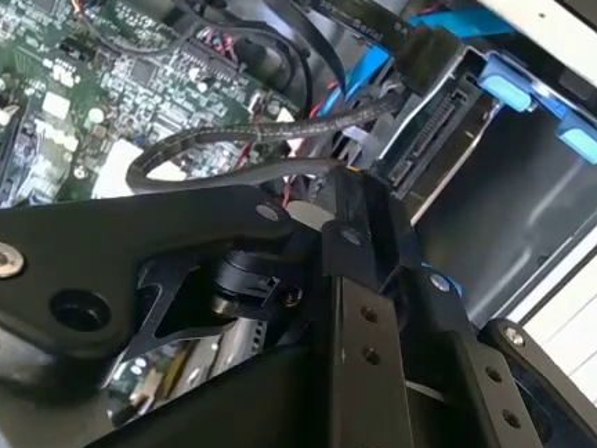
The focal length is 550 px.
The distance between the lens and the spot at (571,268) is 18cm.
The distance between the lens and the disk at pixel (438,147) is 18cm.
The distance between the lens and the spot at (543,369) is 11cm.
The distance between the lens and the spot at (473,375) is 9cm.
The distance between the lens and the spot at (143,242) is 9cm.
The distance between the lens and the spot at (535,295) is 19cm.
